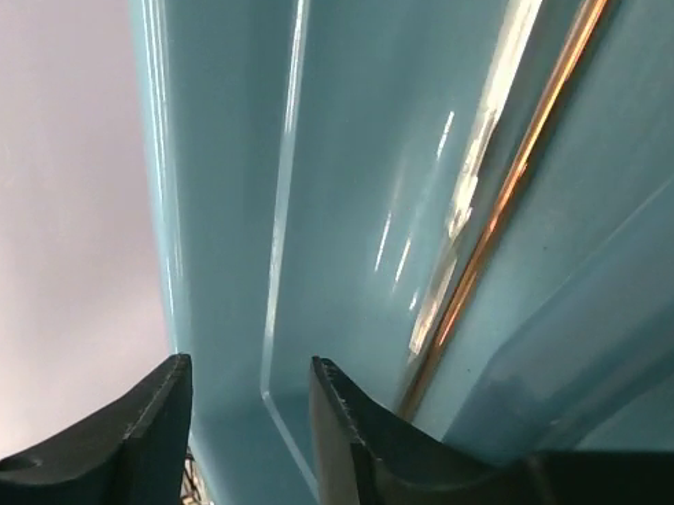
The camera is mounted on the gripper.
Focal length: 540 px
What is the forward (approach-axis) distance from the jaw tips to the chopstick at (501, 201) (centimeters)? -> 3.7
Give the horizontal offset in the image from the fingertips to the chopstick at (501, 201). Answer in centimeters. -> right: 7.2
